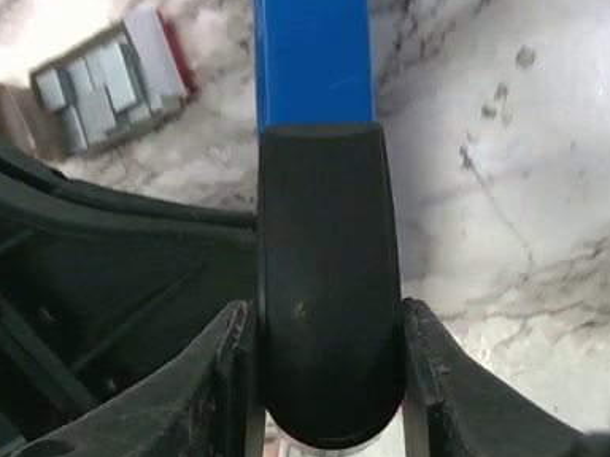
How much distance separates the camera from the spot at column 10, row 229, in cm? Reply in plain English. Looking through the camera, the spot at column 10, row 229 is about 19.0 centimetres away.
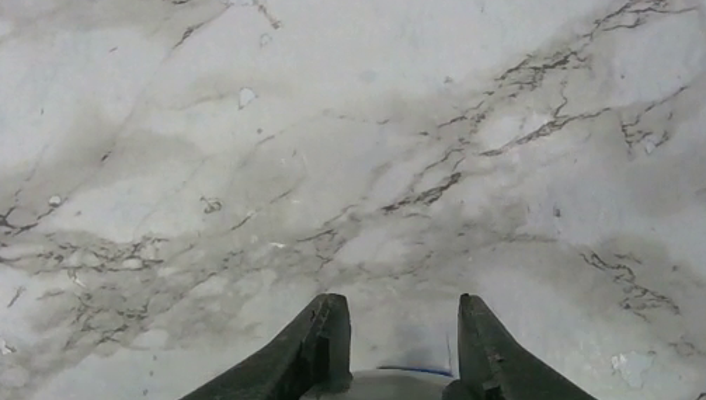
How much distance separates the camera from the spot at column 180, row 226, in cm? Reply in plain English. Looking through the camera, the spot at column 180, row 226 is about 23.0 centimetres away.
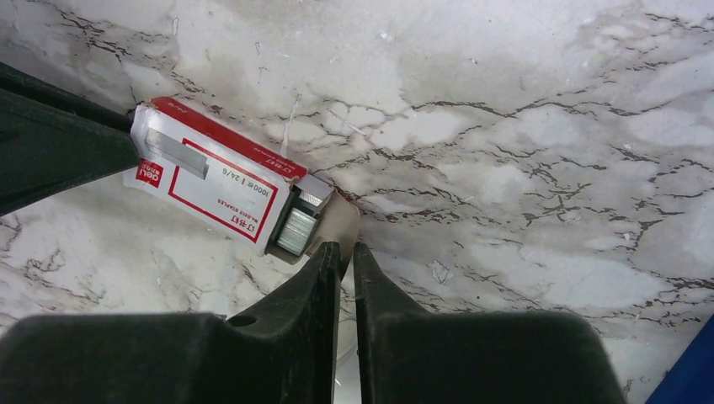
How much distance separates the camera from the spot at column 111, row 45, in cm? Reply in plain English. Looking through the camera, the spot at column 111, row 45 is about 15.1 centimetres away.
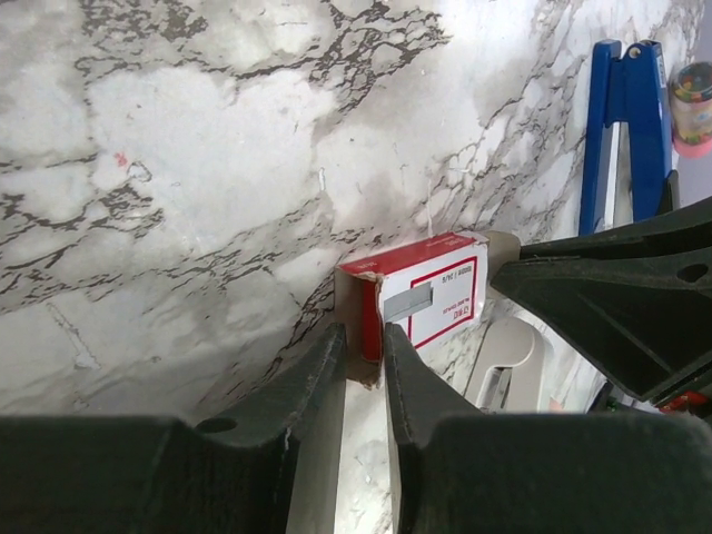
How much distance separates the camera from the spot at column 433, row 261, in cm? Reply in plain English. Looking through the camera, the spot at column 433, row 261 is about 16.7 centimetres away.
